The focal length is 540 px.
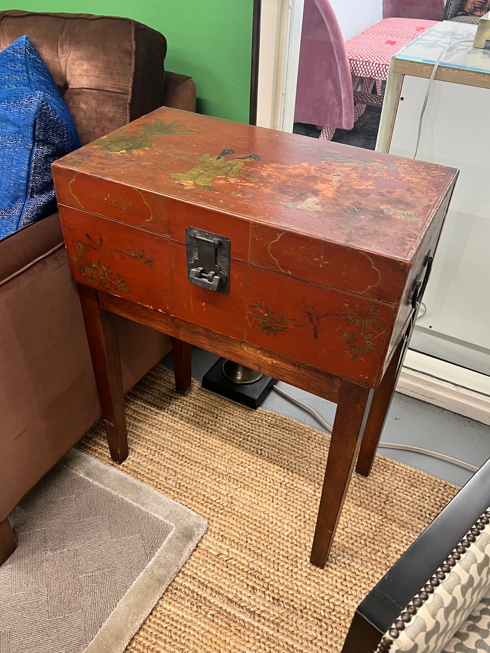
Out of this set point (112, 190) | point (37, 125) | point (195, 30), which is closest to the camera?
point (112, 190)

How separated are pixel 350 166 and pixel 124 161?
355mm

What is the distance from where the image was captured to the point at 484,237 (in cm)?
126

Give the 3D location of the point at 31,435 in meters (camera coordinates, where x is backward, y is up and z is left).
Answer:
(-1.04, -0.21, 0.41)

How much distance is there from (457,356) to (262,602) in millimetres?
829

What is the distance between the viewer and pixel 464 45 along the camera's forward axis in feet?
3.76

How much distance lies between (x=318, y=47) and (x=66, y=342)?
2.94 feet

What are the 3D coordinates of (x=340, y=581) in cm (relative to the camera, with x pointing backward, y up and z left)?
(-107, -50, -19)

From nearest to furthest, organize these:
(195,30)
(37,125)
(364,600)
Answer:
(364,600)
(37,125)
(195,30)

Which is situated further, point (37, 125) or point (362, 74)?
point (362, 74)

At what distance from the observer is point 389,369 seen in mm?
1028

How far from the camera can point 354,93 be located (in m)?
1.34

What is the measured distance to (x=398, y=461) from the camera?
131cm

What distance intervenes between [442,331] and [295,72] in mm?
755

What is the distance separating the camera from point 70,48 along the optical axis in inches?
46.0

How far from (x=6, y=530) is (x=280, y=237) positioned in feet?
2.65

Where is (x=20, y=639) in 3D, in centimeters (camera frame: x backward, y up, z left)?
(-97, -56, 40)

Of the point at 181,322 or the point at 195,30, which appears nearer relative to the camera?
the point at 181,322

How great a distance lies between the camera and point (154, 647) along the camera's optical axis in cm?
97

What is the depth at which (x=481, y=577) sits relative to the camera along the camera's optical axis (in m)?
0.57

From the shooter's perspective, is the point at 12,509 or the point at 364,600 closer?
the point at 364,600

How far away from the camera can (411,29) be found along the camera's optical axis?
47.1 inches

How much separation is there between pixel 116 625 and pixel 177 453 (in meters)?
0.40
